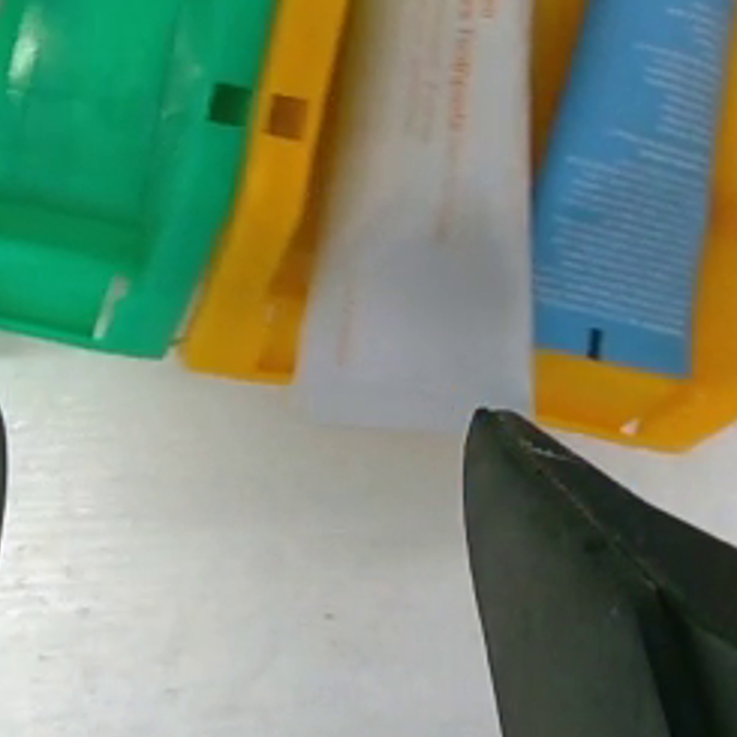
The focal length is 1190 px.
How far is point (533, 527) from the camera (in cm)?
11.5
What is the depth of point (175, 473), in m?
0.287
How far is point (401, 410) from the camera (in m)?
0.225
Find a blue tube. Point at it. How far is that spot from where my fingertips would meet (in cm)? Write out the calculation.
Where the fingertips would meet: at (229, 434), depth ≈ 14.9 cm
Blue tube: at (624, 200), depth ≈ 24.0 cm
Ahead = object depth − fingertip depth = 24.0 − 14.9 = 9.1 cm
Right of the fingertips ≈ 7.8 cm
Down from the fingertips ≈ -3.6 cm
Distance = √(ahead² + right² + down²) = √(9.1² + 7.8² + (-3.6)²) = 12.5 cm
